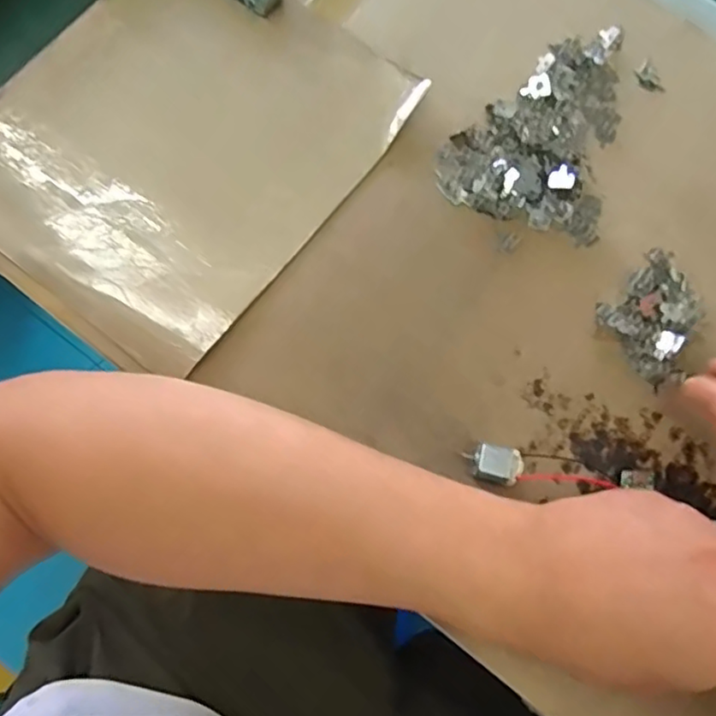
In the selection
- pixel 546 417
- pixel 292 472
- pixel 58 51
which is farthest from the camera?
pixel 58 51

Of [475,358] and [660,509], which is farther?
[475,358]

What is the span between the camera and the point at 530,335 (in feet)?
1.17

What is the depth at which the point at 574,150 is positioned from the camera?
0.38 meters

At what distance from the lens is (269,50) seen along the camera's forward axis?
1.271 ft

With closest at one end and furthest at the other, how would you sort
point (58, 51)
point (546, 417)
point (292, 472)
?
point (292, 472), point (546, 417), point (58, 51)

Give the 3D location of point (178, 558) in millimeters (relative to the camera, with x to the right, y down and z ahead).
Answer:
(-84, 94, 283)

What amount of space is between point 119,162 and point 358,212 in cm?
14.5

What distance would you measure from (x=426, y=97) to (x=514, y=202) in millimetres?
85

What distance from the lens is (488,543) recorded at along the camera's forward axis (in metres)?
0.26

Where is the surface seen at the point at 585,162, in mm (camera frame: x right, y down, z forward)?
(138, -119, 379)

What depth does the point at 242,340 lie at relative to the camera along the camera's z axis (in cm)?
34.3

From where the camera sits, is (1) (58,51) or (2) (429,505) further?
(1) (58,51)

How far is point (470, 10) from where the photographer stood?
40.2cm

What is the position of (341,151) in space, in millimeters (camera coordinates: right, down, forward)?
(-10, -124, 373)

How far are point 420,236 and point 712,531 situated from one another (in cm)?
21.3

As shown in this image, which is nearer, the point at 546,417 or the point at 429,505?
the point at 429,505

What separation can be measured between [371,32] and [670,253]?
0.23m

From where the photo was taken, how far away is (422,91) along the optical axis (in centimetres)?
37.1

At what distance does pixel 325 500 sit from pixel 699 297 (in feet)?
0.83

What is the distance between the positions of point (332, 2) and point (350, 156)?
113 mm

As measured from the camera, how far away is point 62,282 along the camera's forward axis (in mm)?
345

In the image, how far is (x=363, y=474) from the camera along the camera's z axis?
0.899 ft
